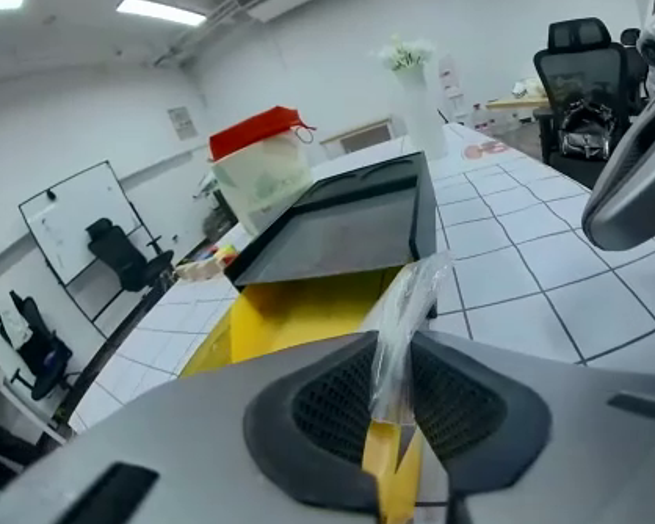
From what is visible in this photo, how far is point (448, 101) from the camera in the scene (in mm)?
2656

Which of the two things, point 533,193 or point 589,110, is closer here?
point 533,193

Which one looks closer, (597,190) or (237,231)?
(597,190)

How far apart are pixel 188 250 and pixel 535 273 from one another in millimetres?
4044

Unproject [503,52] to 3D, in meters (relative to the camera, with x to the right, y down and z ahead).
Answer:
(2.392, -2.987, 1.920)

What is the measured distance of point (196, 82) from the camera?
3.652 m

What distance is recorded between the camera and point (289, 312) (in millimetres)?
274

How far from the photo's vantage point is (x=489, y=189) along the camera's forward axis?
29.3 centimetres

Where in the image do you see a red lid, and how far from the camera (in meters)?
[253, 132], 0.360 meters

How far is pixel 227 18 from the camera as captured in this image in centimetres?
252.8

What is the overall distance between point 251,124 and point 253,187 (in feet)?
0.345

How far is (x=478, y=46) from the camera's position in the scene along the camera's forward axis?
2018 millimetres

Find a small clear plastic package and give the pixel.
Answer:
[400, 331]

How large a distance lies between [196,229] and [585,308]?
424.5 cm

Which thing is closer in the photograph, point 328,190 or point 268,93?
point 328,190

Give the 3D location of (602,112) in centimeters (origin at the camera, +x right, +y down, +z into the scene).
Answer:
(114.8, -60.2, 43.6)

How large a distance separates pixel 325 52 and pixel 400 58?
3.622m

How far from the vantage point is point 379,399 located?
4.26 inches

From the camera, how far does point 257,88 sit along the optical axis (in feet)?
11.229
